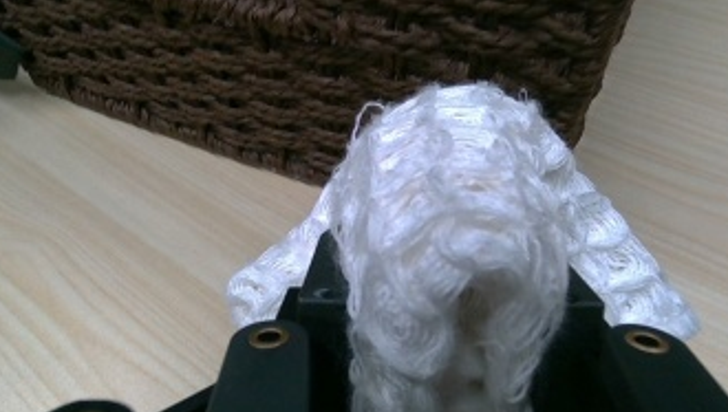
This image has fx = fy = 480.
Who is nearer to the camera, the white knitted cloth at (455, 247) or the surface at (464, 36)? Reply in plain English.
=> Of the two, the white knitted cloth at (455, 247) and the surface at (464, 36), the one nearest the camera is the white knitted cloth at (455, 247).
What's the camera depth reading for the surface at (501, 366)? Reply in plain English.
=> The distance between the camera and the surface at (501, 366) comes out to 7.1 centimetres.
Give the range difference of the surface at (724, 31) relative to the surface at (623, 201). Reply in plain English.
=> From the camera, the surface at (724, 31) is more distant than the surface at (623, 201) by 8.5 centimetres.
